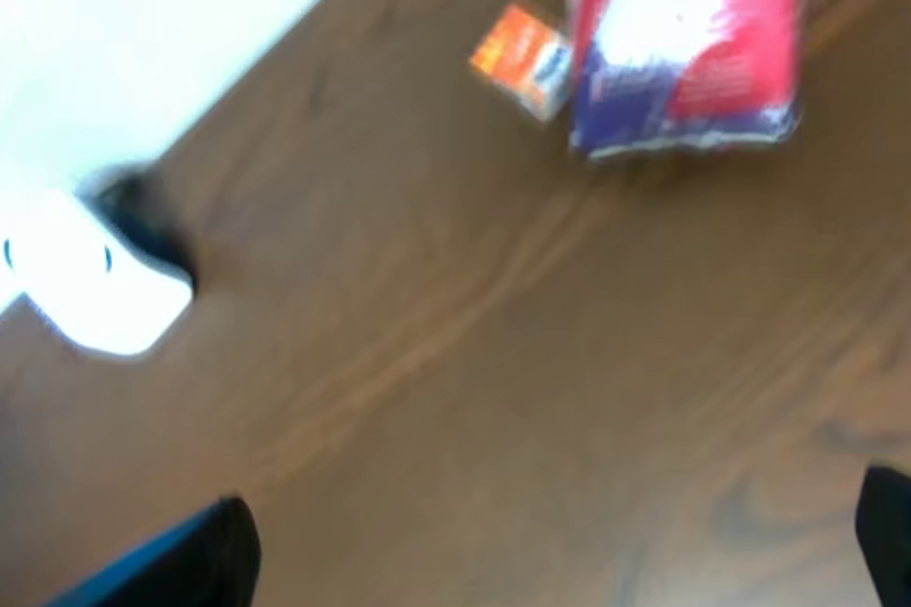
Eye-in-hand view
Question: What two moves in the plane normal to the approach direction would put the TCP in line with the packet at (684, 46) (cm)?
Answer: right 7.7 and up 6.8

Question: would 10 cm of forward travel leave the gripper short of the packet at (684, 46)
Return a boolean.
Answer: True

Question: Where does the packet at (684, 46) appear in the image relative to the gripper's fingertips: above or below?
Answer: Above

